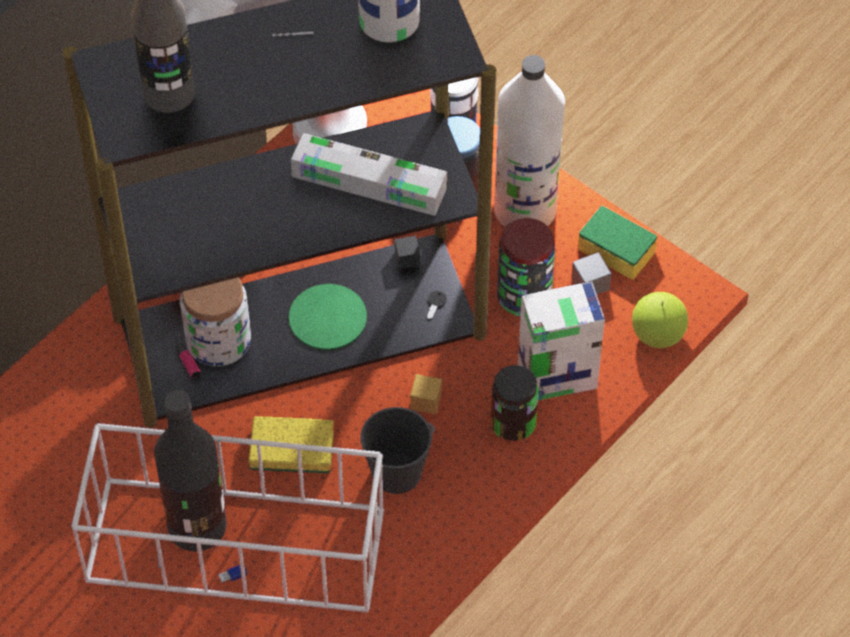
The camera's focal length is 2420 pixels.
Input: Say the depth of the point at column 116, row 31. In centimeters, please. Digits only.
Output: 349
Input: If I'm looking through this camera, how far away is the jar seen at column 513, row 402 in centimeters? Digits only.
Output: 310
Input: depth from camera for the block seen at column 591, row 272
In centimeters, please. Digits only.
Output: 328
